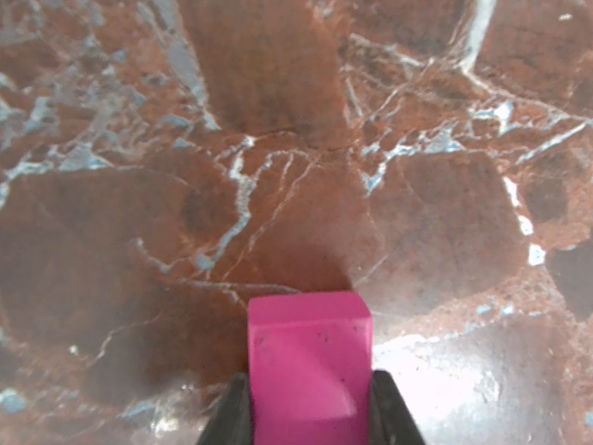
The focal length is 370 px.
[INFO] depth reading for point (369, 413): 3.6 inches
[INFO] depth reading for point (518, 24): 3.6 inches
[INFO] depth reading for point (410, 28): 3.5 inches
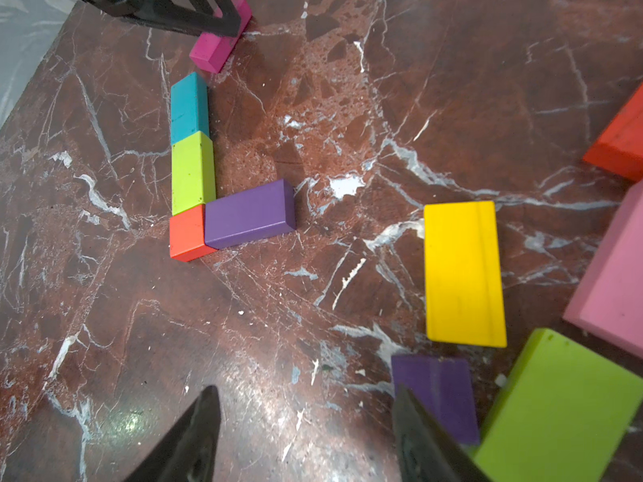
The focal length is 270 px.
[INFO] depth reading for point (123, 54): 12.0 inches
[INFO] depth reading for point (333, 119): 7.2 inches
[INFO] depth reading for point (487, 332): 4.6 inches
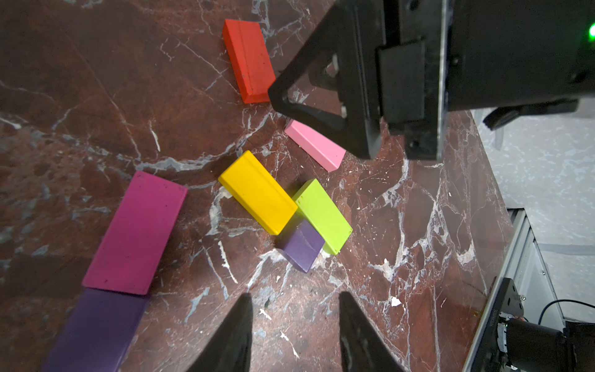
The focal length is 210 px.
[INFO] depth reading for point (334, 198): 8.3 inches
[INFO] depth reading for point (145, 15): 5.9 inches
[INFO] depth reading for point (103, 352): 4.0 inches
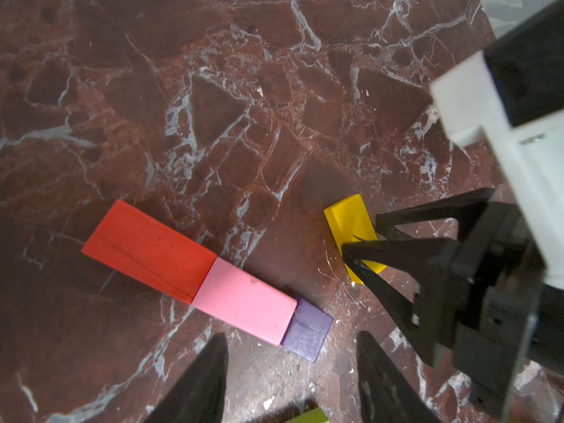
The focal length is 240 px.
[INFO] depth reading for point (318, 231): 7.3 inches
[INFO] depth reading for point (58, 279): 5.1 inches
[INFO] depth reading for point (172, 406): 2.5 inches
